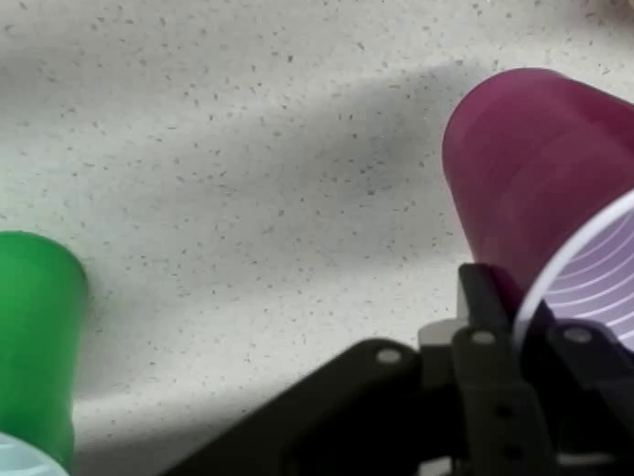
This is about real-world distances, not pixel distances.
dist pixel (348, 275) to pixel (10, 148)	17.5 cm.
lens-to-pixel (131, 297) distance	37.3 cm.
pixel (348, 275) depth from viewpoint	37.0 cm.
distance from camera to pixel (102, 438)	45.6 cm.
